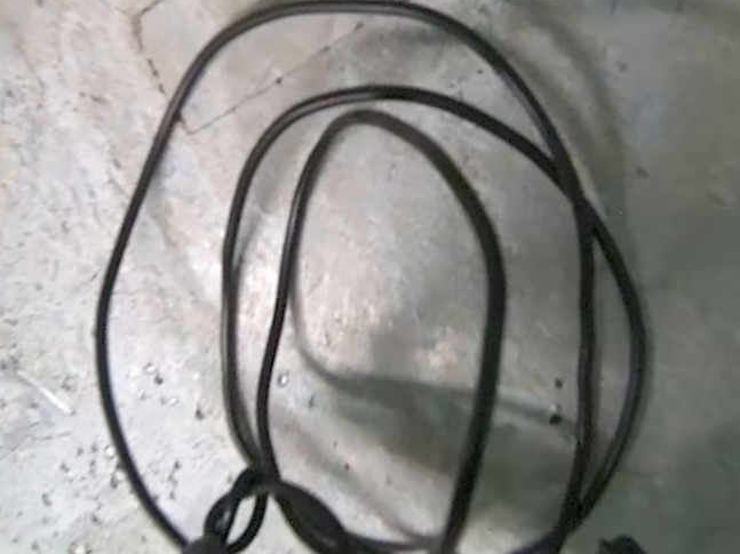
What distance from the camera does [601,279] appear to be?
0.324ft

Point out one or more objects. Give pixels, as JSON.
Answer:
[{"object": "coiled black cable", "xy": [493, 273]}]

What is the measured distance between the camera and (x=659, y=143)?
9.1 centimetres

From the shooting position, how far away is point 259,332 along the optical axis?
121 mm

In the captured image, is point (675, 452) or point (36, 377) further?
point (36, 377)

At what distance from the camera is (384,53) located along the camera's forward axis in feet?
0.326

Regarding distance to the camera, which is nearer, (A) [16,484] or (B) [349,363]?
(B) [349,363]

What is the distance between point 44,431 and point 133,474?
19 mm

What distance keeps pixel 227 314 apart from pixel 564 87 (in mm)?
61

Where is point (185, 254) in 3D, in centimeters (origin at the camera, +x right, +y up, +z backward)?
(-2.8, 0.4, -12.2)

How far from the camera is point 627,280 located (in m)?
0.098

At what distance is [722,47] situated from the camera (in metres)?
0.084

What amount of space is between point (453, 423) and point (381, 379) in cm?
1.2

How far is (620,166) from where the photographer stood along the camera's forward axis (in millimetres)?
93

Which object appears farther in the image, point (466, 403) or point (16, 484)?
point (16, 484)

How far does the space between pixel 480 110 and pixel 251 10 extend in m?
0.035

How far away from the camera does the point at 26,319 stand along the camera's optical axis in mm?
139

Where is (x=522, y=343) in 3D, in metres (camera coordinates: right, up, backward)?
(0.021, -0.008, -0.106)
